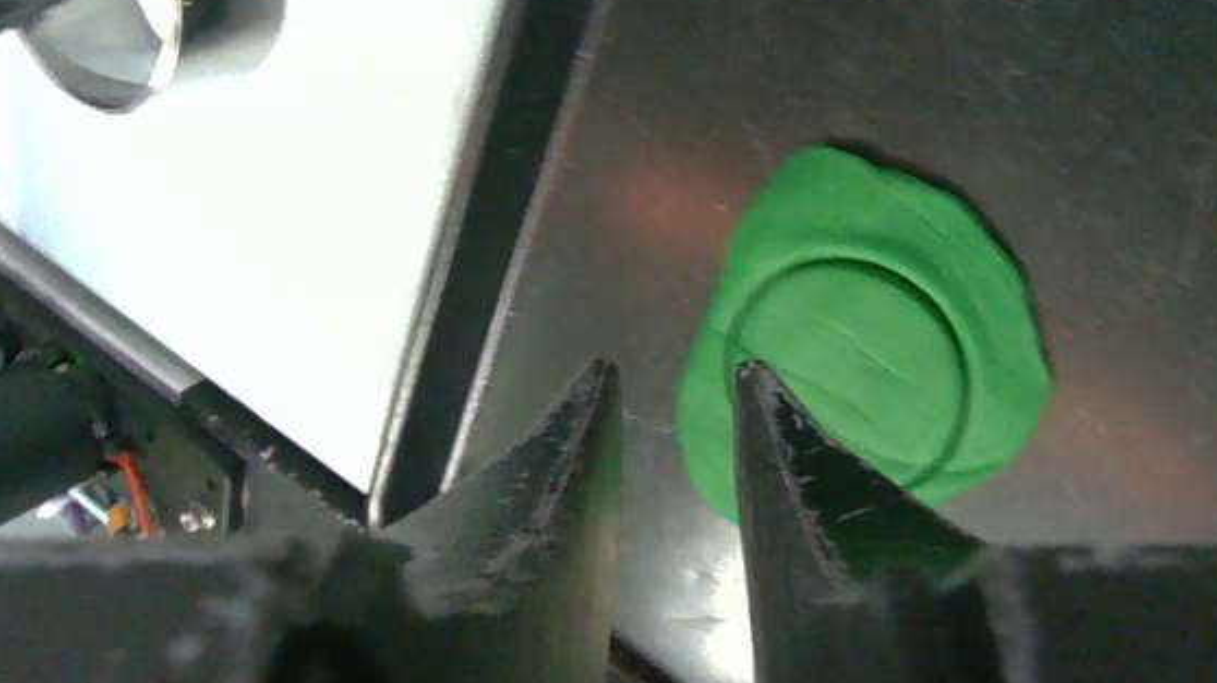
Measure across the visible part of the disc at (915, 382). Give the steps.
Physical size ≈ 8.8 cm
Opposite edges: (710, 306), (1037, 427)
Size in pixels = √((1037 - 710)² + (427 - 306)²) = 349 px
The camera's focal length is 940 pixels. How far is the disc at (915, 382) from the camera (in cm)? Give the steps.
Depth = focal length × physical size / size in pixels = 940 × 8.8 / 349 = 23.7 cm
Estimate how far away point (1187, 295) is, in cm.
20.2
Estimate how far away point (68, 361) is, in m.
0.426
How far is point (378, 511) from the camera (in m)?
0.338
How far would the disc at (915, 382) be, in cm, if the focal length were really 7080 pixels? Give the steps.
Depth = focal length × physical size / size in pixels = 7080 × 8.8 / 349 = 178.5 cm
